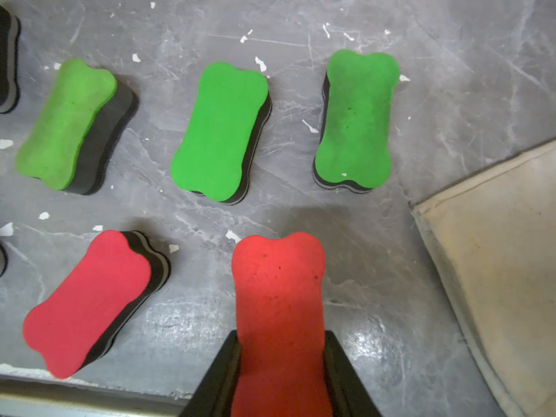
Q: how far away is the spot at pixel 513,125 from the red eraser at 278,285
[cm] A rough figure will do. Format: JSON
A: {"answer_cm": 17}
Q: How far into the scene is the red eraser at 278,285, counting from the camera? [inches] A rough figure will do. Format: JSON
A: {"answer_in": 3}
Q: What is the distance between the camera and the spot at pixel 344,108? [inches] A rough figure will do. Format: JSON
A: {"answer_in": 5}
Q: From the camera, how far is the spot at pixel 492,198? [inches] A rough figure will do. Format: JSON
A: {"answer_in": 5}
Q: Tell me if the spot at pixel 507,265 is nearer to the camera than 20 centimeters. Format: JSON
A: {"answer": true}
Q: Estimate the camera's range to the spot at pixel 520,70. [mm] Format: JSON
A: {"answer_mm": 144}
